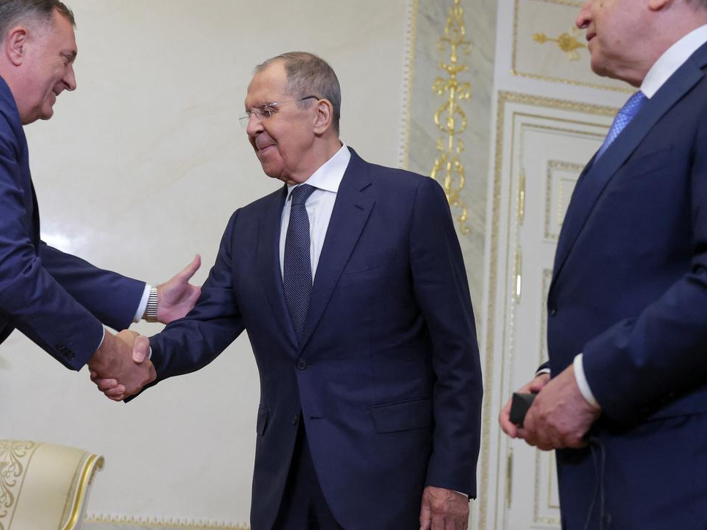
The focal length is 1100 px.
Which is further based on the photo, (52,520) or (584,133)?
(584,133)

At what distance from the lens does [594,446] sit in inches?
71.0

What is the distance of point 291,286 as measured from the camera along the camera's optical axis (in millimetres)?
2875

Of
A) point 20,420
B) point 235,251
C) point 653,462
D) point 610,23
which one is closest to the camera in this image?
point 653,462

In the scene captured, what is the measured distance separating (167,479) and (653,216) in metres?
4.00

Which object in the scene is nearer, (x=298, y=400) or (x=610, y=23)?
(x=610, y=23)

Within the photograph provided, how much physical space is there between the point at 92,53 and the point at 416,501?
3.64m

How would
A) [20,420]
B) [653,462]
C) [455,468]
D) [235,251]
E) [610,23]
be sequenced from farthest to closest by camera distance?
1. [20,420]
2. [235,251]
3. [455,468]
4. [610,23]
5. [653,462]

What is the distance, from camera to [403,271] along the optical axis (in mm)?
2819

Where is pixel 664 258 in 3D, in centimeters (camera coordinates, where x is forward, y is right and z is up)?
(181, 50, 1)

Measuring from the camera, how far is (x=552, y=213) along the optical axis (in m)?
6.18

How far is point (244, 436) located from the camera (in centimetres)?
551

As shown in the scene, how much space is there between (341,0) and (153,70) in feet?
3.66

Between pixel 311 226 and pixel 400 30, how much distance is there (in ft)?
10.9

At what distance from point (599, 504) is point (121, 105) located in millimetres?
4259

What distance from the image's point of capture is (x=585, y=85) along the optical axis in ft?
20.8

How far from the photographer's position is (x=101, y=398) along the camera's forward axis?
211 inches

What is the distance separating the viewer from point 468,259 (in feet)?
19.6

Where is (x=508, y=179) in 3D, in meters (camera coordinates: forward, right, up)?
(6.12, 0.86, 0.47)

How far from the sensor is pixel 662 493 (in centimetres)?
170

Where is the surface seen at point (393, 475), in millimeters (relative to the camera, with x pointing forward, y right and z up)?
(2658, 95, -505)

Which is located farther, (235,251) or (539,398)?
(235,251)

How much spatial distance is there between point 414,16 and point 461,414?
3796 mm
